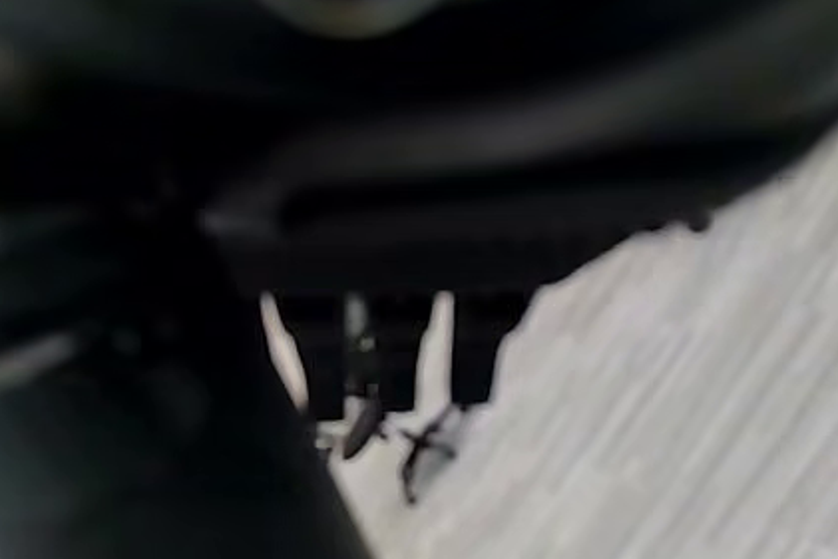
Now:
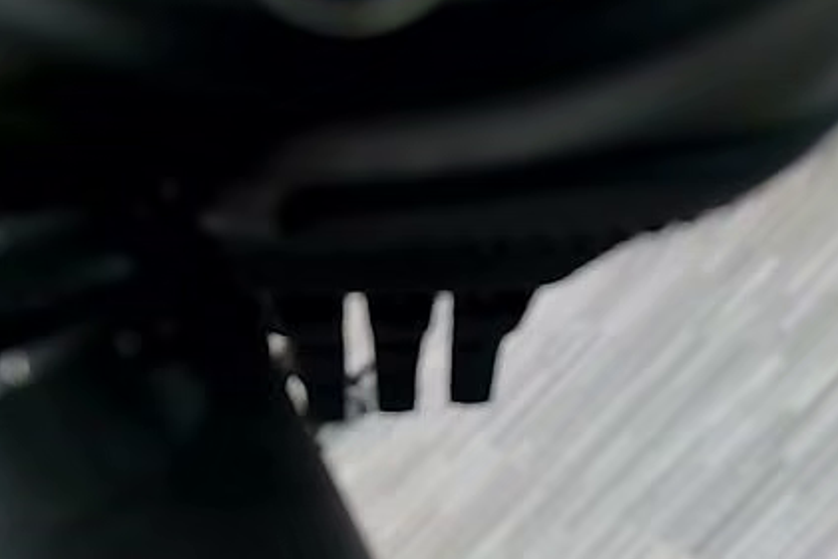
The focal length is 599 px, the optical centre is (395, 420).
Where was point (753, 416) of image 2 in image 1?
out of view
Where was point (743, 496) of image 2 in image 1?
out of view
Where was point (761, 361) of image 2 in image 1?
out of view
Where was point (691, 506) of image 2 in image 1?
out of view
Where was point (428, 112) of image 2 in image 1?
on the gripper
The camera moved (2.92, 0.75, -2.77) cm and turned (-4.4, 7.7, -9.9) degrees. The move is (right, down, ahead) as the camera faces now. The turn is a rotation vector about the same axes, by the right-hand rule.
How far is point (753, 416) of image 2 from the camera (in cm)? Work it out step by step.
In image 1: out of view, so can't triangulate
Estimated depth: about 110.3 cm
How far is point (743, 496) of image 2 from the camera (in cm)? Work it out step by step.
In image 1: out of view, so can't triangulate
Estimated depth: about 101.1 cm
